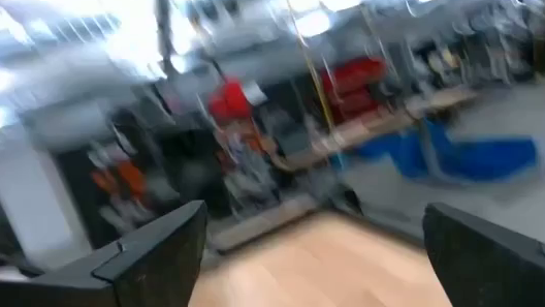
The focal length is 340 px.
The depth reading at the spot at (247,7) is 3.21 m.
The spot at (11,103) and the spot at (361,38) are 3.42 m apart.
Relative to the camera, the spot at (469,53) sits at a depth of 3.71 m.
